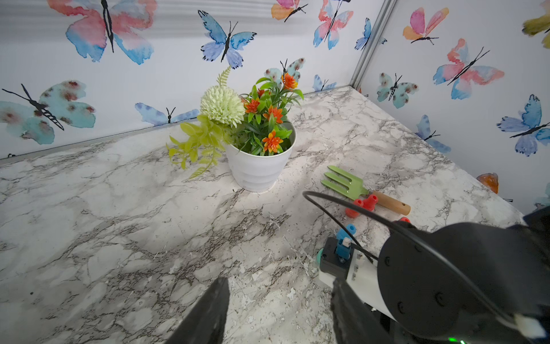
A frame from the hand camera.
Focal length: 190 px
gripper advance to level with the green fork @ [348, 187]: 31.8 cm.
forward gap from the jaw tips along the gripper's pointing direction to the flower pot @ [256, 171]: 22.9 cm.
hand lateral shift for the green fork @ [348, 187]: Right: 16.1 cm.
